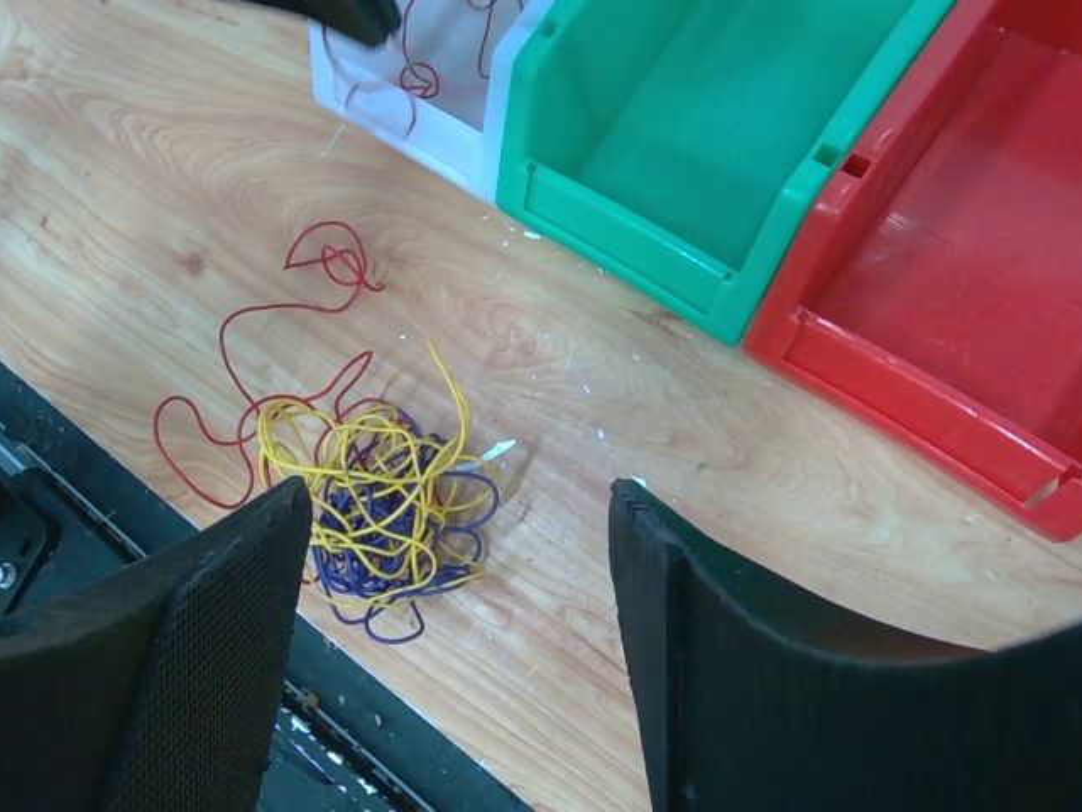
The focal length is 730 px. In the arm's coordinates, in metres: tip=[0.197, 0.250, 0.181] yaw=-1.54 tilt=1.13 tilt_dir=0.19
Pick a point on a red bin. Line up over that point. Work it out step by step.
Red bin: pixel (1064, 254)
Spot straight below the gripper: (608, 537)
Error right in the image: about 0.175 m
Error up in the image: about 0.101 m
Image right, in the arm's axes = (cos(yaw), sin(yaw)) = (cos(-1.54), sin(-1.54)) = (0.031, -1.000)
Image up, in the arm's axes = (-sin(yaw), cos(yaw)) = (1.000, 0.031)
Move = error right * image right + error up * image up = 0.175 * (0.031, -1.000) + 0.101 * (1.000, 0.031) = (0.106, -0.172) m
Target = tip + move = (0.197, 0.250) + (0.106, -0.172) = (0.303, 0.078) m
Length of the move = sqrt(0.106^2 + (-0.172)^2) = 0.202 m
Lined up already (within 0.02 m)? 0.202 >= 0.02, so no
